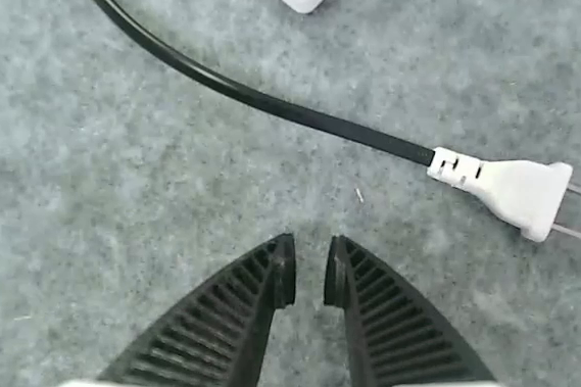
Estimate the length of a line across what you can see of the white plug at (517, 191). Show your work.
Physical size ≈ 1.9 cm
Opposite edges: (513, 225), (522, 160)
Apparent size = √((522 - 513)² + (225 - 160)²) = 66 px
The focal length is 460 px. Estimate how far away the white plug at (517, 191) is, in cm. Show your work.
Distance = focal length × physical size / apparent size = 460 × 1.9 / 66 = 13.2 cm
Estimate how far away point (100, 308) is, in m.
0.129
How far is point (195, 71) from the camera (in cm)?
13.3
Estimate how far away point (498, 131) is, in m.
0.149
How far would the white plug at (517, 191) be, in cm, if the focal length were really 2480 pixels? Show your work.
Distance = focal length × physical size / apparent size = 2480 × 1.9 / 66 = 71.4 cm
